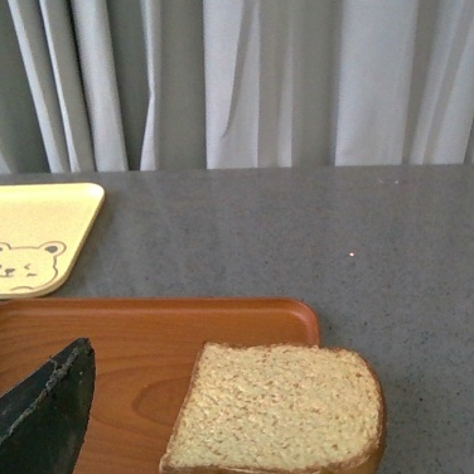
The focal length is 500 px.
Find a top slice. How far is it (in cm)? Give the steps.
Position in the image: (276, 417)
Edge pixels: (177, 416), (383, 419)
Size in pixels = sqrt((383 - 177)**2 + (419 - 416)**2) = 206 px
Physical size ~ 14.1 cm
Depth = focal length * physical size / size in pixels = 500 * 14.1 / 206 = 34.2 cm
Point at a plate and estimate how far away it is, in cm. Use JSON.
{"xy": [148, 339], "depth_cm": 43.7}
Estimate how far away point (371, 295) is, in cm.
48.5
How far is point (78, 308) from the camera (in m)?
0.468
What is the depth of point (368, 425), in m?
0.324
